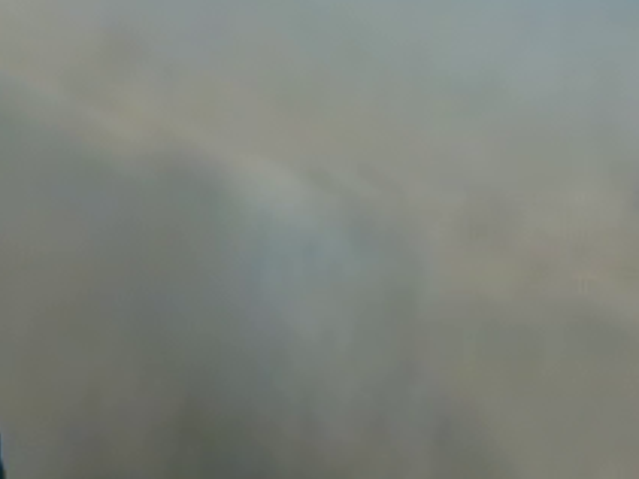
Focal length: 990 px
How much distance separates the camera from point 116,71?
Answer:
13.2 in.
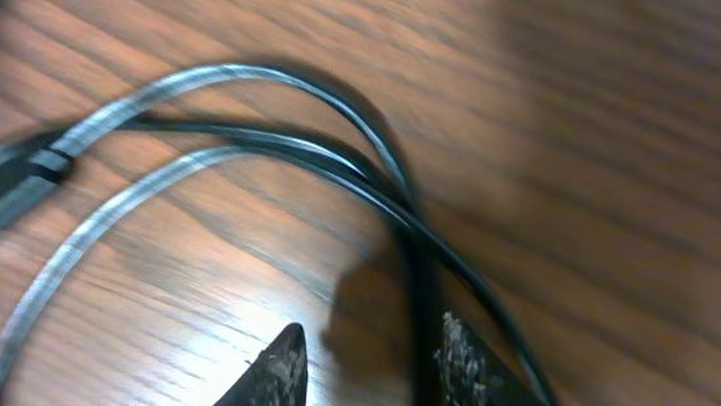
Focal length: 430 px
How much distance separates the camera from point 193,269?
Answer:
4.6 in.
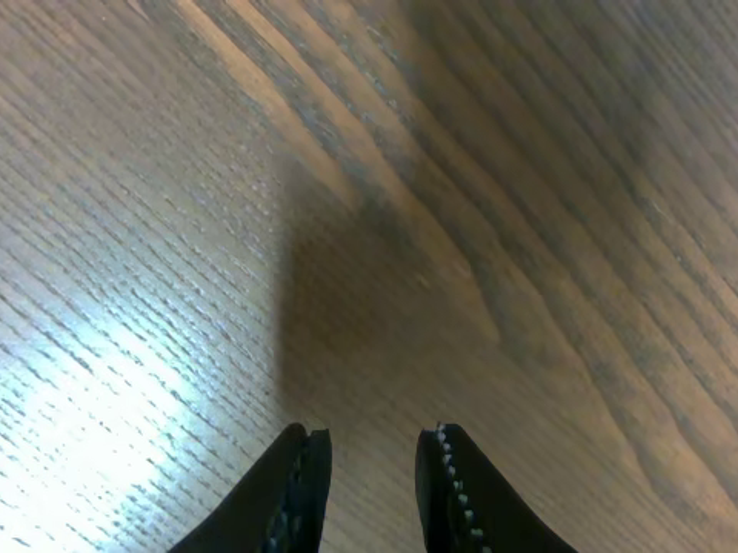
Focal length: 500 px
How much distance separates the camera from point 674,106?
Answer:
6.3 in.
